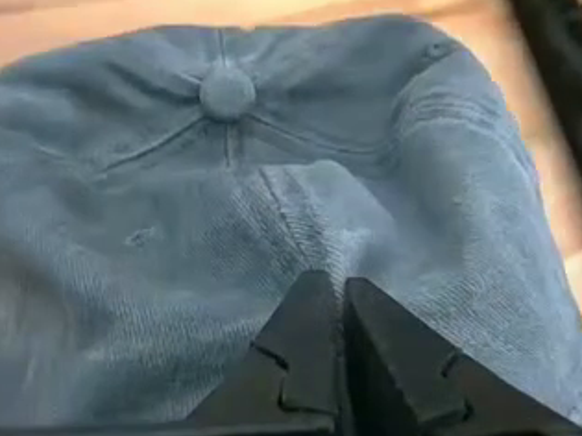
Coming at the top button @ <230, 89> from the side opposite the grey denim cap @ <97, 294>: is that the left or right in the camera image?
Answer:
Right.
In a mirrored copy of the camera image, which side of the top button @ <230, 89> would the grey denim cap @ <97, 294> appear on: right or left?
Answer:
Right.
